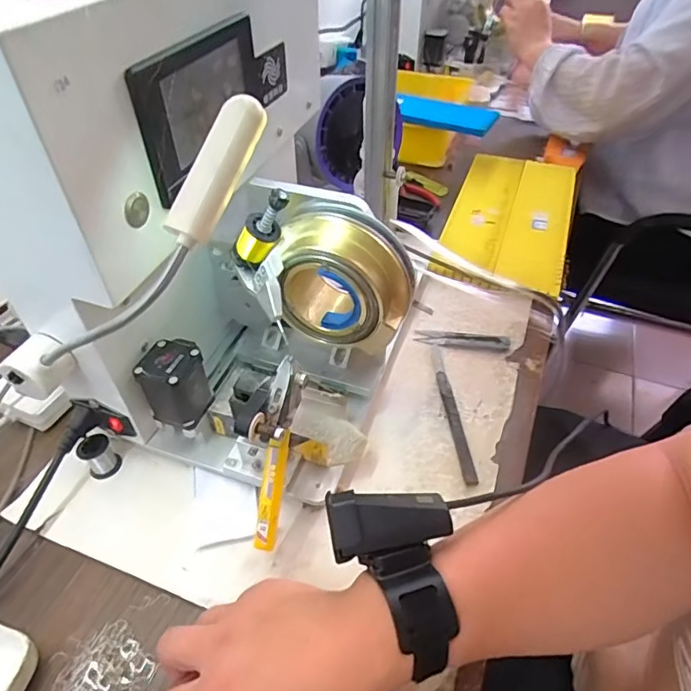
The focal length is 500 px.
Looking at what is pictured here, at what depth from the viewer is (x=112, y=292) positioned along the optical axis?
312mm

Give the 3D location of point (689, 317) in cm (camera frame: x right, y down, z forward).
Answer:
(69.0, -5.6, 101.3)

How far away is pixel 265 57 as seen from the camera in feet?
1.315

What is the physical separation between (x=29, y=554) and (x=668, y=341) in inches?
64.54

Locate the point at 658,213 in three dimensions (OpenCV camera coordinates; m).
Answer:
(0.571, -0.241, 0.920)

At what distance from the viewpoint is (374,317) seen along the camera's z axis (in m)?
0.386

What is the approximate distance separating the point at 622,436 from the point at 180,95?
22.93 inches

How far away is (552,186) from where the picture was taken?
76.7 cm

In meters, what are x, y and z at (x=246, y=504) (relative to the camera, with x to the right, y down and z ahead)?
(-0.083, 0.133, 0.423)

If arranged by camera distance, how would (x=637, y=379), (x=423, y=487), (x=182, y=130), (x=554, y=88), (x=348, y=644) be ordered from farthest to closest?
(x=637, y=379)
(x=554, y=88)
(x=423, y=487)
(x=182, y=130)
(x=348, y=644)

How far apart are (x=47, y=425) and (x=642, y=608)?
0.502m

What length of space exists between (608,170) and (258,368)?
0.742m

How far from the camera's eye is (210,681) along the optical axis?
283 millimetres

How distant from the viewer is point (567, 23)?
3.331ft

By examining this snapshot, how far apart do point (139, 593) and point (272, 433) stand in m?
0.175

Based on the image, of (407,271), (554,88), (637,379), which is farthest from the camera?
(637,379)

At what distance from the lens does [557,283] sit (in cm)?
62.6

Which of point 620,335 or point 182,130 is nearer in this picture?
point 182,130

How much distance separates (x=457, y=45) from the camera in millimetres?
1042

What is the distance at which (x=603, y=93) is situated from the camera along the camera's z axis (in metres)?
0.760

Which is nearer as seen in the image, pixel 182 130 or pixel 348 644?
pixel 348 644

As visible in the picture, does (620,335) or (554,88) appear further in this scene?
(620,335)

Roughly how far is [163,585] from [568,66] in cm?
89.9
